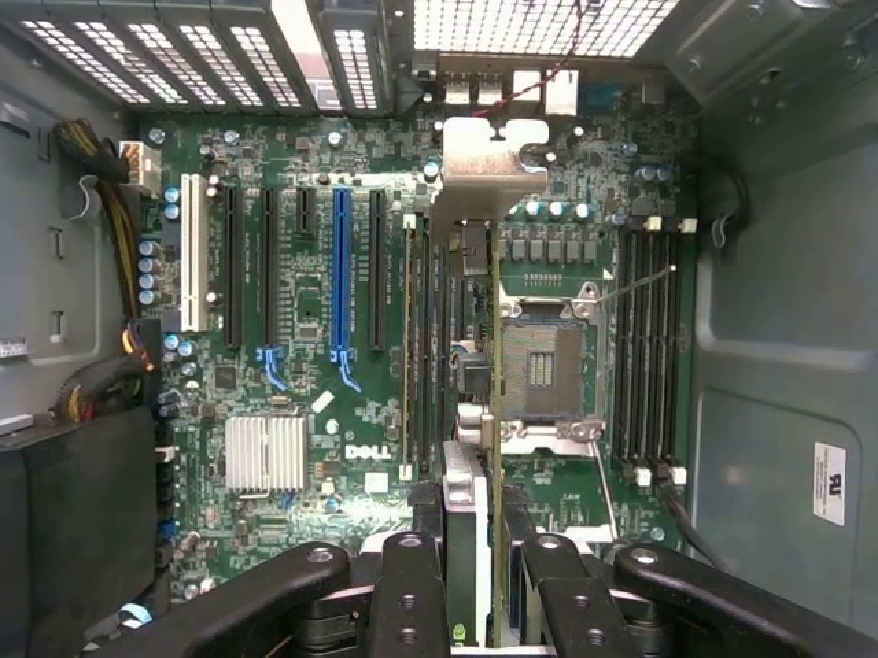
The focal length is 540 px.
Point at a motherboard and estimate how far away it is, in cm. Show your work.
Location: (324, 335)
Edge pixels: (164, 358), (690, 320)
Size in pixels = sqrt((690 - 164)^2 + (358 - 320)^2) = 527 px
Actual size ≈ 30.5 cm
Depth = focal length * actual size / size in pixels = 540 * 30.5 / 527 = 31.3 cm
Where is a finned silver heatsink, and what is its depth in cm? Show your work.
Location: (266, 446)
Edge pixels: (225, 454), (306, 454)
Size in pixels = 306 - 225 = 81 px
Actual size ≈ 4.6 cm
Depth = focal length * actual size / size in pixels = 540 * 4.6 / 81 = 30.7 cm
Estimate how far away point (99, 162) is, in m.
0.241
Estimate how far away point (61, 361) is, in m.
0.251
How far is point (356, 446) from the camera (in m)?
0.314
